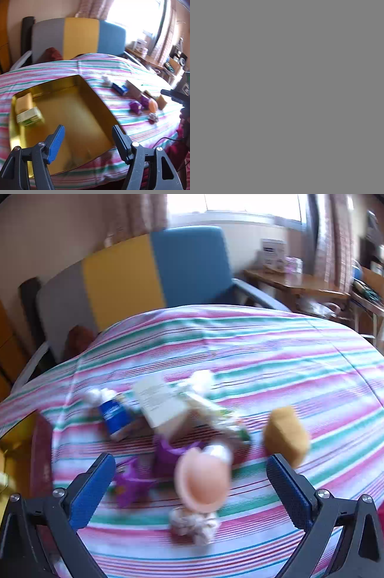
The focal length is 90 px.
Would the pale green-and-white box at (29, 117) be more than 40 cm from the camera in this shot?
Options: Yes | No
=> No
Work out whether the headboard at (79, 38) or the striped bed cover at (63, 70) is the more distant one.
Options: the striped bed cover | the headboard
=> the headboard
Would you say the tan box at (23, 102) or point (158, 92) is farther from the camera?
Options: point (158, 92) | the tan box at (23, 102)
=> point (158, 92)
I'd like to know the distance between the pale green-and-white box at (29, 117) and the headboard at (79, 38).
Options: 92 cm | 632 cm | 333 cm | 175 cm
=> 92 cm
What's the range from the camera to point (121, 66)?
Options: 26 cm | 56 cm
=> 56 cm
